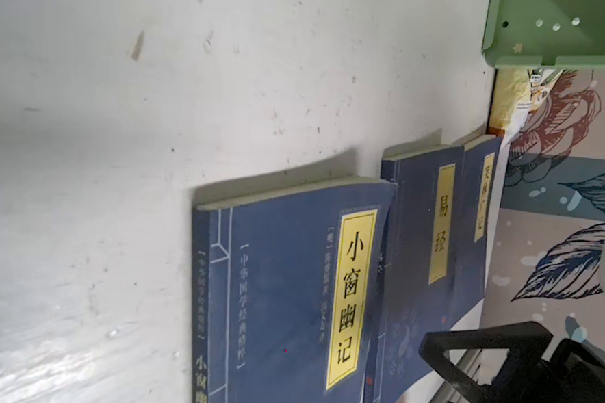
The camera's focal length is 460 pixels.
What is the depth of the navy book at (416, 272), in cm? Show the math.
Actual size ≈ 18.4 cm
Edge pixels: (407, 389), (426, 149)
Apparent size = sqrt((426 - 407)^2 + (389 - 149)^2) = 241 px
Distance = focal length * actual size / apparent size = 460 * 18.4 / 241 = 35.1 cm
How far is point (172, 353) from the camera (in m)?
0.164
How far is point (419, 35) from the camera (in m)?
0.309
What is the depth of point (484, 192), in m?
0.513
